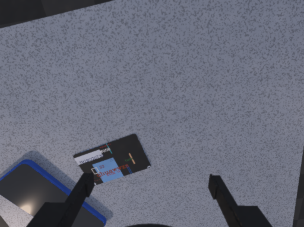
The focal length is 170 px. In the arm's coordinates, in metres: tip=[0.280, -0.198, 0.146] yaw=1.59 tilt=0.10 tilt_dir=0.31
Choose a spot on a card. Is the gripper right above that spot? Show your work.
Card: pixel (113, 159)
Where the gripper would land: (150, 137)
Gap right in the picture ~ -0.047 m
Gap up in the picture ~ -0.031 m
Picture right, in the arm's axes = (cos(yaw), sin(yaw)) = (cos(1.59), sin(1.59)) = (-0.019, 1.000)
Picture up, in the arm's axes = (-sin(yaw), cos(yaw)) = (-1.000, -0.019)
Move = gap right * picture right + gap up * picture up = -0.047 * (-0.019, 1.000) + (-0.031) * (-1.000, -0.019) = (0.032, -0.046) m
Target = tip + move = (0.280, -0.198) + (0.032, -0.046) = (0.312, -0.244) m
Distance to move = sqrt(0.032**2 + (-0.046)**2) = 0.056 m
Lined up (within 0.02 m)? 0.056 >= 0.02, so no
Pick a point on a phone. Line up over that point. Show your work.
Phone: pixel (41, 189)
Where the gripper would land: (150, 137)
Gap right in the picture ~ -0.141 m
Gap up in the picture ~ -0.073 m
Picture right, in the arm's axes = (cos(yaw), sin(yaw)) = (cos(1.59), sin(1.59)) = (-0.019, 1.000)
Picture up, in the arm's axes = (-sin(yaw), cos(yaw)) = (-1.000, -0.019)
Move = gap right * picture right + gap up * picture up = -0.141 * (-0.019, 1.000) + (-0.073) * (-1.000, -0.019) = (0.076, -0.140) m
Target = tip + move = (0.280, -0.198) + (0.076, -0.140) = (0.356, -0.338) m
Distance to move = sqrt(0.076**2 + (-0.140)**2) = 0.159 m
Lined up to begin with (within 0.02 m)? 0.159 >= 0.02, so no
